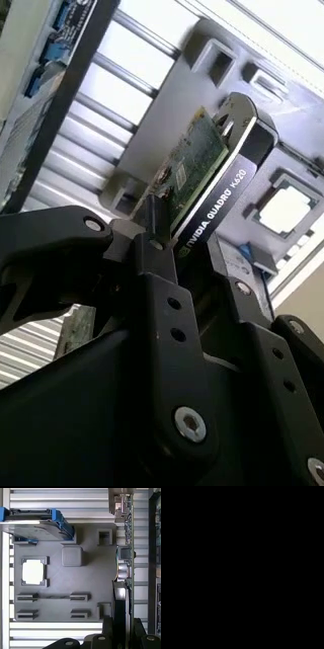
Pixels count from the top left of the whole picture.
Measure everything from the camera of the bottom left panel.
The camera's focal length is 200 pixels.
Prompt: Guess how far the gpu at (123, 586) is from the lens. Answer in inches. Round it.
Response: 6 inches.

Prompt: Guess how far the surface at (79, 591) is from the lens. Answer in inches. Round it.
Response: 17 inches.

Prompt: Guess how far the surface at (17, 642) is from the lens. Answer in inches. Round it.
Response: 18 inches.

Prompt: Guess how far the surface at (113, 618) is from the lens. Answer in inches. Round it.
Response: 6 inches.

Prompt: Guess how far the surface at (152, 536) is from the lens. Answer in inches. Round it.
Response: 15 inches.

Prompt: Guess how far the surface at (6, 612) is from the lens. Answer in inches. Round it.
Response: 18 inches.

